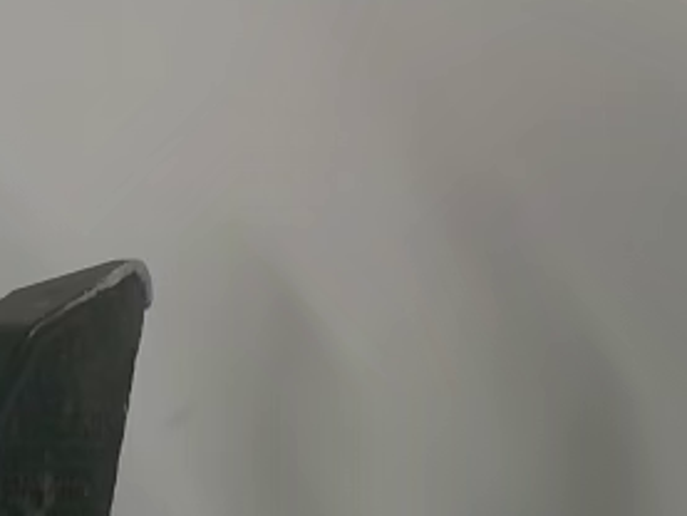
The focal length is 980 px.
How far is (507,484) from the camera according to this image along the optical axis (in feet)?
0.451

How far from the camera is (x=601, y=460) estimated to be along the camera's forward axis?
13.6 cm

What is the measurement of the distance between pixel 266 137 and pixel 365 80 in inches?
0.68

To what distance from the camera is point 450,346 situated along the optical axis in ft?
0.462

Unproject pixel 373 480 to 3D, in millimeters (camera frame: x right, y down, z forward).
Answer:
(4, 31, 139)

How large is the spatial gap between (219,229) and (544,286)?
48 millimetres

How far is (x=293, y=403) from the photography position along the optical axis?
141mm

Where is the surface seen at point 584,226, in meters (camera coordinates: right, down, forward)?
(0.035, -0.004, 0.141)

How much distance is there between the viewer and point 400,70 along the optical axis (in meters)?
0.146

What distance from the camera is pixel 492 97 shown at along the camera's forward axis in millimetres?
145

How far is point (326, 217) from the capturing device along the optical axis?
144 mm

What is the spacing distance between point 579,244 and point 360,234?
3.2 centimetres

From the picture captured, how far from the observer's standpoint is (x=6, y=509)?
0.222 ft

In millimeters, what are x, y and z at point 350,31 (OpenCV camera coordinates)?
(1, -34, 148)

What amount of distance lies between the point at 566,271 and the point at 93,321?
0.250ft

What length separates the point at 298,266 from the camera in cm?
14.3
